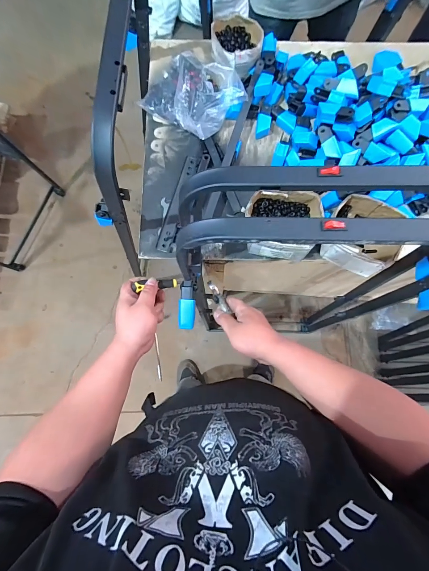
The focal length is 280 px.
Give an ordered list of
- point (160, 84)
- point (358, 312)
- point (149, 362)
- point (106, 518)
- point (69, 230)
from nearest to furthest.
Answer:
1. point (106, 518)
2. point (160, 84)
3. point (358, 312)
4. point (149, 362)
5. point (69, 230)

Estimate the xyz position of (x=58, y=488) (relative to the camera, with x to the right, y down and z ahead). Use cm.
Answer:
(-17.7, 23.0, 31.7)

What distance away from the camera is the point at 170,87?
0.715m

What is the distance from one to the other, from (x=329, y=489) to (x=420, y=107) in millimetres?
819

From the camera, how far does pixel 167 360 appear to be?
136.2 cm

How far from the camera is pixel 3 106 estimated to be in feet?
5.141

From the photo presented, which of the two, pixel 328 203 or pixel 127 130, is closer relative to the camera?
pixel 328 203

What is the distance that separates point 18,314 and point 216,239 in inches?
58.17

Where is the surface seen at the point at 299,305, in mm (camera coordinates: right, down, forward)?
(436, 102, 1433)

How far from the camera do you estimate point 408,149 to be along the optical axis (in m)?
0.653

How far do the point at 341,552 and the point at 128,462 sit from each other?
0.197 meters

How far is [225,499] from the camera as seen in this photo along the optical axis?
0.245 meters

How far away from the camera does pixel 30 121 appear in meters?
1.724

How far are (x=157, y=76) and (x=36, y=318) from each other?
1.245 m

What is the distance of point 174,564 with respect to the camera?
189 mm

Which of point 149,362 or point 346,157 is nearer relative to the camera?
point 346,157

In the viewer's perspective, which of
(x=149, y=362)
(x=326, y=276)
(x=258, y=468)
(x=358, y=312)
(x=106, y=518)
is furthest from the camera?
(x=149, y=362)

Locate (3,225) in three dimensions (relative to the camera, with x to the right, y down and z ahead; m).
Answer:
(-1.210, -0.345, 1.606)

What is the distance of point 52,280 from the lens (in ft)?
4.777

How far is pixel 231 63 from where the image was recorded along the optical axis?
2.316ft

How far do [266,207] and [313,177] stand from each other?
1.017 feet

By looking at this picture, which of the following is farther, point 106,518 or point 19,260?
point 19,260

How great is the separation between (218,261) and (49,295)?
3.807 feet
